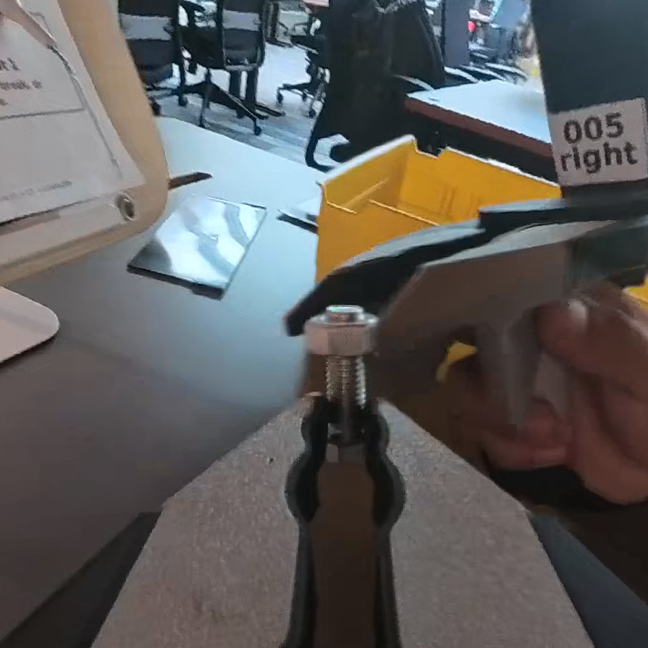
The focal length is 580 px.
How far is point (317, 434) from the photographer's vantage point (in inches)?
4.87

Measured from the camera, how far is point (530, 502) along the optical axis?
0.310m

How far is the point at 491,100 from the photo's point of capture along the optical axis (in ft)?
6.668

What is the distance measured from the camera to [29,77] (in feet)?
0.988

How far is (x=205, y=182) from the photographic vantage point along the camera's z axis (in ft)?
2.202

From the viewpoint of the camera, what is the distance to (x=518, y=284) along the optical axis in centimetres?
16.7

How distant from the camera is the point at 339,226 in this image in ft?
1.245

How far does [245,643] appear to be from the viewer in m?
0.067
